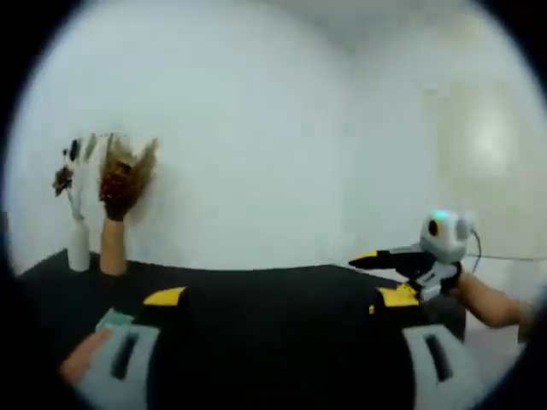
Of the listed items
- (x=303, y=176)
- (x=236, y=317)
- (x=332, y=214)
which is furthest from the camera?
(x=332, y=214)

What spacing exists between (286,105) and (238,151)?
1.075 ft

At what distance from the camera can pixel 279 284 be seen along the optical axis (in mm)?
520

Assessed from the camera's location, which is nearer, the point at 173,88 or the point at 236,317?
the point at 236,317

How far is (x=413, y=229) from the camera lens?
585 mm

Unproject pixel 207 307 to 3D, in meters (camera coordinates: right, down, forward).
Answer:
(-0.155, 0.210, 0.307)

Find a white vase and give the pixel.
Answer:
[78,245]

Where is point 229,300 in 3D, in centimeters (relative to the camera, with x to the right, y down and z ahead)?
(-12.3, 21.8, 36.6)

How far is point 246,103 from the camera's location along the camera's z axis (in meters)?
0.61

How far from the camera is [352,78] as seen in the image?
0.92 meters

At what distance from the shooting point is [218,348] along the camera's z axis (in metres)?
0.19

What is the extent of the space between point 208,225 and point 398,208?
29.56 inches

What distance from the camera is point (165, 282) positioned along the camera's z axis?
14.17 inches

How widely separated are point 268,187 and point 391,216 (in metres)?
0.54

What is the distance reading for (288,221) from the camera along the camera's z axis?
733 mm

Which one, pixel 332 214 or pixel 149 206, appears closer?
pixel 149 206

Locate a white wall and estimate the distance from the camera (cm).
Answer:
(256,128), 64.1 cm

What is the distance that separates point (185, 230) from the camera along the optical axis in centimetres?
51.5

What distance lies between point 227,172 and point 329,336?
55.8 cm
